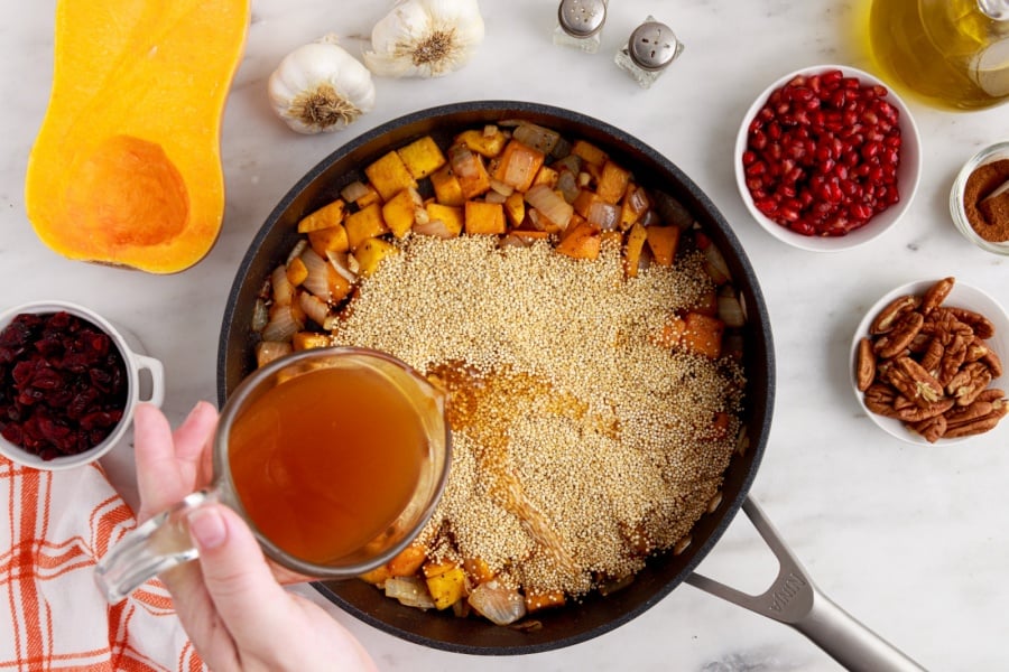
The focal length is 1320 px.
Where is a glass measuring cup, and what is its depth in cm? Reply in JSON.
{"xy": [311, 475], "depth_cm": 58.8}
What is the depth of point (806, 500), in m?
0.738
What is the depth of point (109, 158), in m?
0.672
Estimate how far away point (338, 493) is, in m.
0.592
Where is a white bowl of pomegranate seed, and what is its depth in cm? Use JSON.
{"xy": [829, 159], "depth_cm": 69.1}
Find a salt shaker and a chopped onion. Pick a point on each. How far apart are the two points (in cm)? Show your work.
Salt shaker: at (648, 52), depth ≈ 69.6 cm
Chopped onion: at (497, 603), depth ≈ 70.4 cm
Gap in the image plane ≈ 30.3 cm
Depth gap = 70.4 - 69.6 = 0.8 cm
Straight-line distance = √(gap in the image plane² + depth gap²) = √(30.3² + 0.8²) = 30.3 cm
